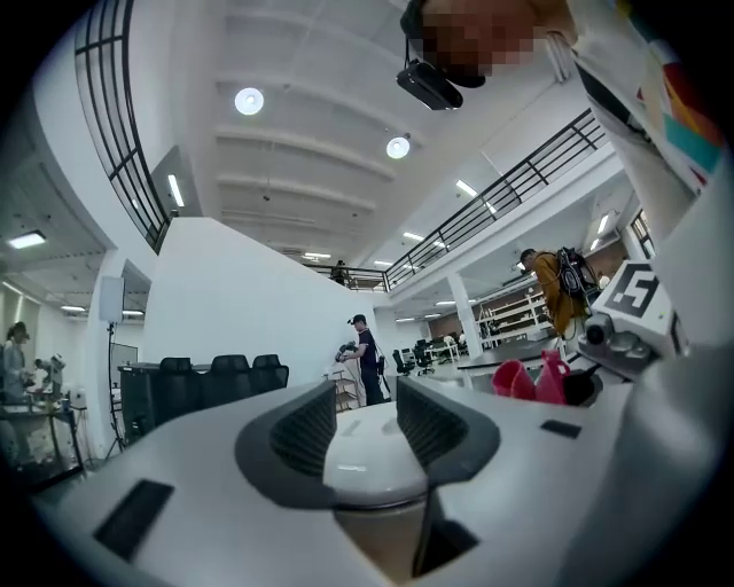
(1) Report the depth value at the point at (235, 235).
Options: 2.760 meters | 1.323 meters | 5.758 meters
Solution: 2.760 meters
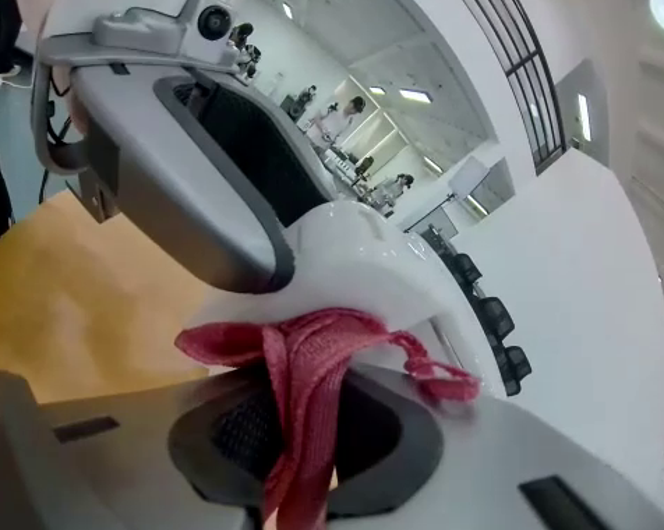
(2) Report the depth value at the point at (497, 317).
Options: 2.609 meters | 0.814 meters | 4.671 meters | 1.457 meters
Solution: 1.457 meters
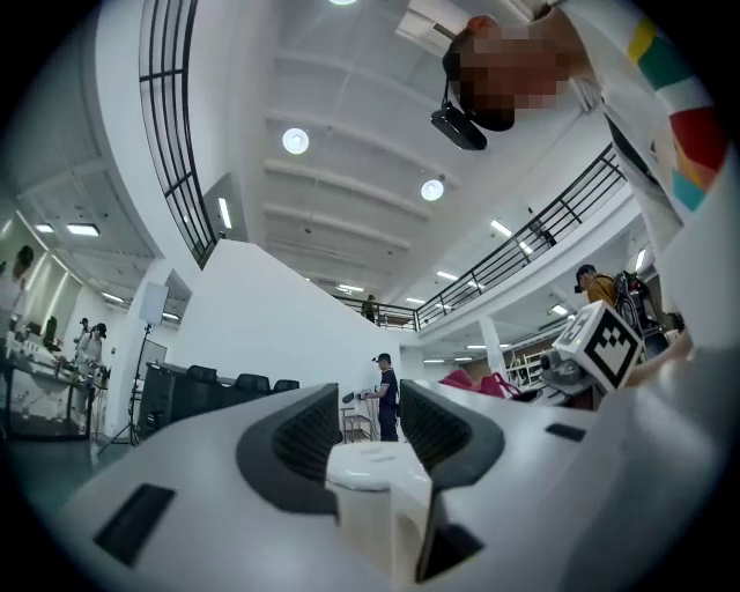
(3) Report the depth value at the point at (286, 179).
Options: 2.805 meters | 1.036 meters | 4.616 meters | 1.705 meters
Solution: 4.616 meters
